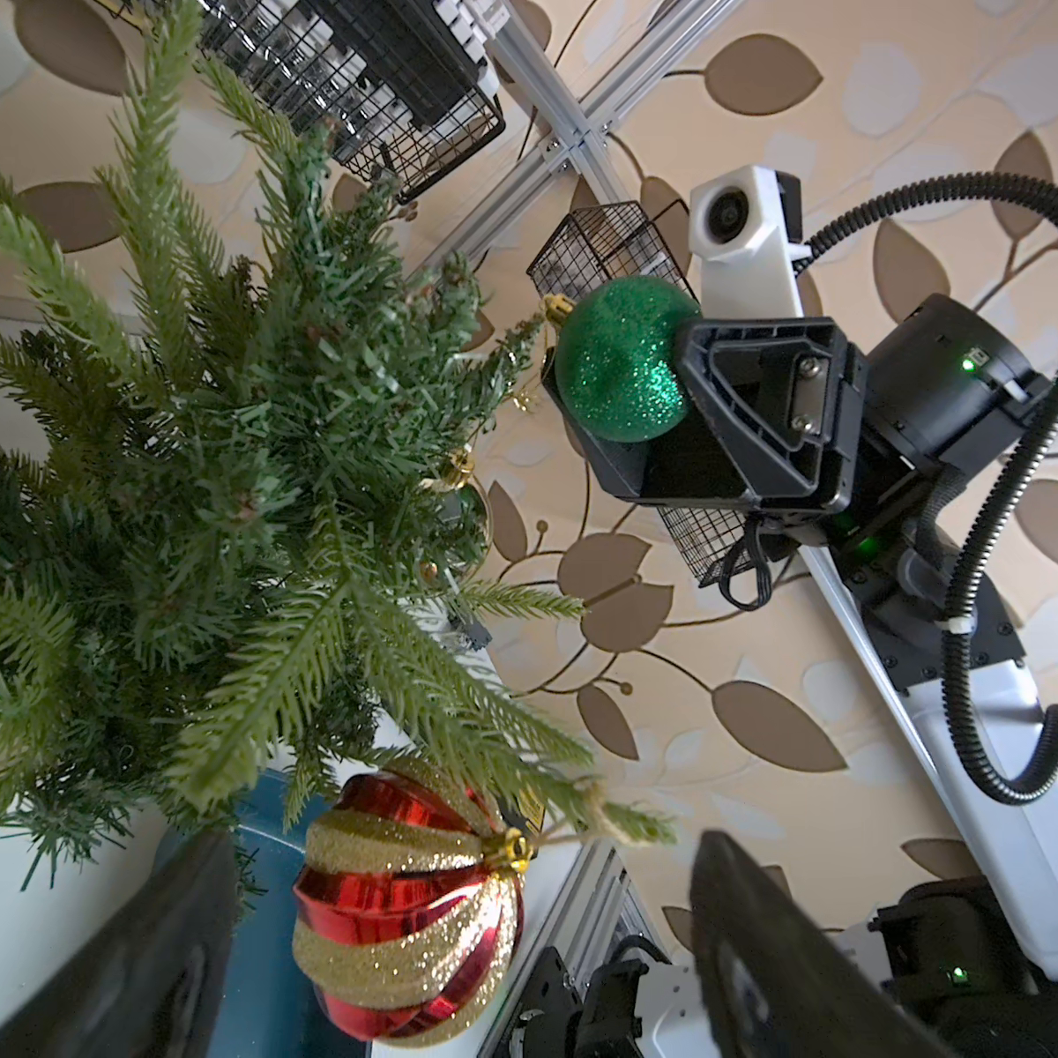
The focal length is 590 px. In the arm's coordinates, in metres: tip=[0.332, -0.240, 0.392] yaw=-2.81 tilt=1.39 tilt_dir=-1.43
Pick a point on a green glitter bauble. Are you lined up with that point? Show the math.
Green glitter bauble: pixel (617, 363)
Spot straight below the gripper: left of the picture
Error right in the picture ≈ 0.044 m
Error up in the picture ≈ 0.170 m
Picture right, in the arm's axes = (cos(yaw), sin(yaw)) = (cos(-2.81), sin(-2.81)) = (-0.946, -0.326)
Picture up, in the arm's axes = (-sin(yaw), cos(yaw)) = (0.326, -0.946)
Move = error right × picture right + error up × picture up = 0.044 × (-0.946, -0.326) + 0.170 × (0.326, -0.946) = (0.014, -0.175) m
Goal = tip + move = (0.332, -0.240) + (0.014, -0.175) = (0.346, -0.415) m
Length of the move = √(0.014² + (-0.175)²) = 0.176 m
Lined up (within 0.02 m)? 0.176 ≥ 0.02, so no
